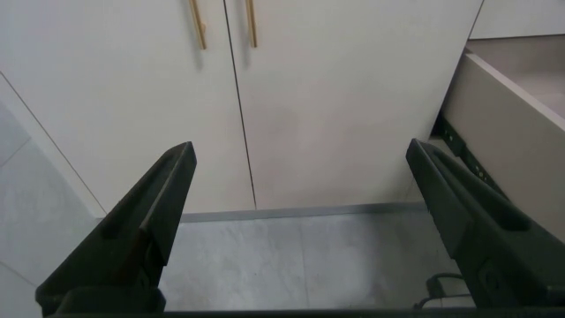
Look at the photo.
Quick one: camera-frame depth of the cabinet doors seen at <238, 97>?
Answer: Around 55.6 cm
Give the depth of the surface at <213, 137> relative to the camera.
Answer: Around 62.0 cm
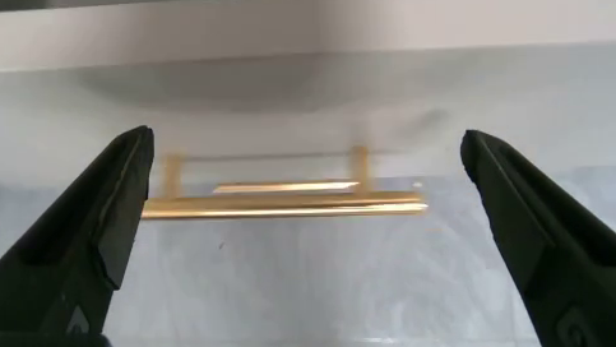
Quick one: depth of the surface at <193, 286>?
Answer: Around 65.9 cm
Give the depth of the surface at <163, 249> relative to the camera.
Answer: Around 66.7 cm
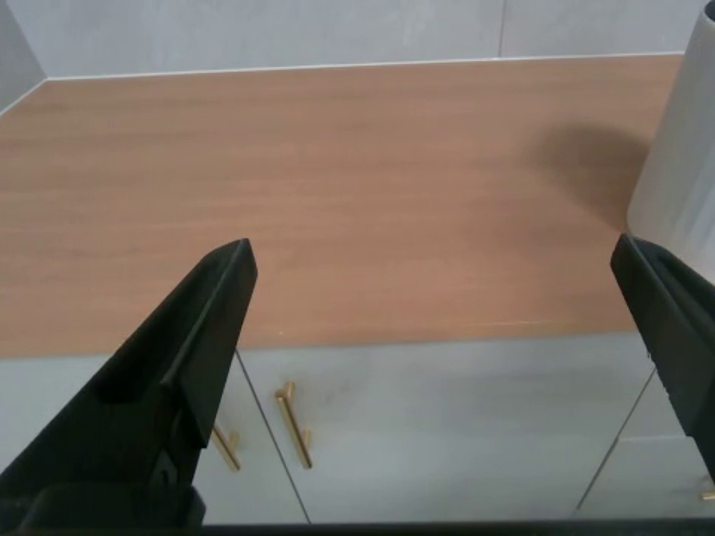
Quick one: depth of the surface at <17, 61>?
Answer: Around 82.6 cm
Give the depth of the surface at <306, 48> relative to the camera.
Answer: Around 83.2 cm
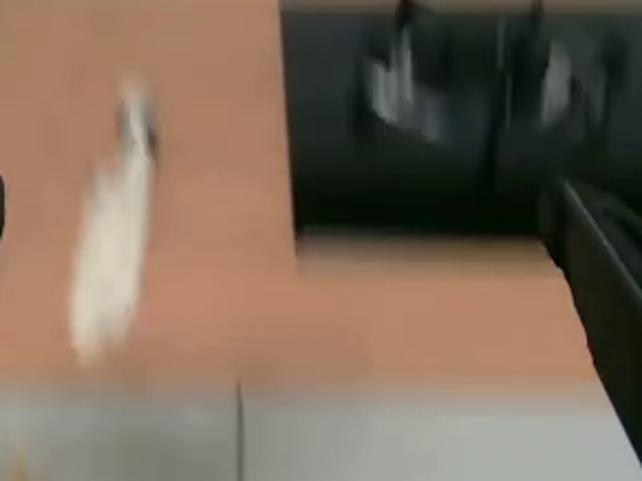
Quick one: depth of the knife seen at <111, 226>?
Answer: Around 48.9 cm
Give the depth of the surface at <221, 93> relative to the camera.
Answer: Around 64.9 cm
